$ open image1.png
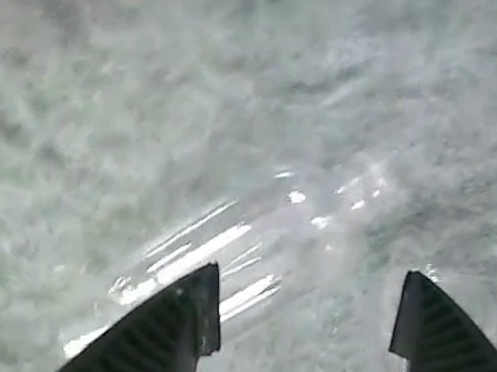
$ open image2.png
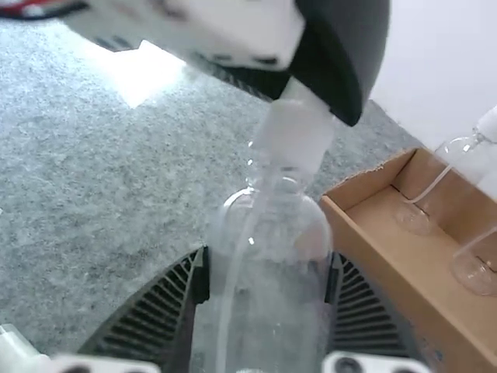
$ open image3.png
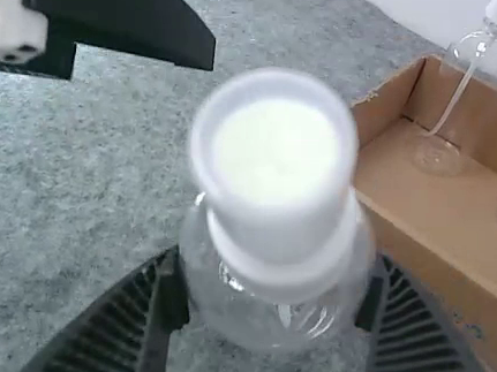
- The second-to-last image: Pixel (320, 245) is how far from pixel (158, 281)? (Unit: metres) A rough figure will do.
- 0.05 m
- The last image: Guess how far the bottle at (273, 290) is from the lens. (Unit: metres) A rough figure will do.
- 0.10 m
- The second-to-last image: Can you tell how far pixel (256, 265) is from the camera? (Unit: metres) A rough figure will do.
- 0.11 m
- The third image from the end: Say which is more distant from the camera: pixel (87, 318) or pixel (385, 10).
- Pixel (87, 318)
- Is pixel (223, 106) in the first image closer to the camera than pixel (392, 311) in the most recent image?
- Nope
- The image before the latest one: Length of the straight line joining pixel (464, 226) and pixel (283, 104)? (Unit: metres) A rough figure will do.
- 0.28 m
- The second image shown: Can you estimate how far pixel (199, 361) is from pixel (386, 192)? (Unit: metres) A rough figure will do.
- 0.23 m
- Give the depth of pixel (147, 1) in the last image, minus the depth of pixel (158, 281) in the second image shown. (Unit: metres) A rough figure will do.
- 0.03 m
